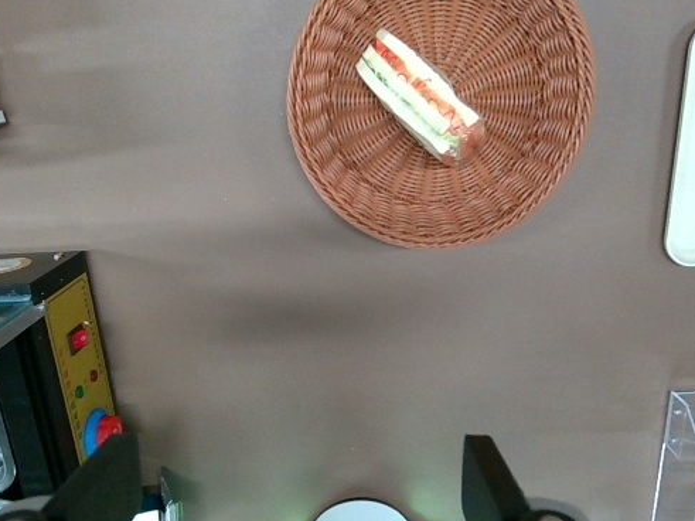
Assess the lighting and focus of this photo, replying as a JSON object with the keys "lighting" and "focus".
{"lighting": "soft indoor light with diffuse shadows", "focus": "mostly sharp"}
Let me know the depth of the sandwich at (419, 98).
0.487 metres
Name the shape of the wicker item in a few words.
Round, like a shallow bowl
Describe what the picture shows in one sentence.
A wrapped sandwich sits in a round brown wicker basket on a grey-brown surface, with a black and yellow machine at the left, partly visible white and clear items at the right, and dark gripper fingers at the bottom.
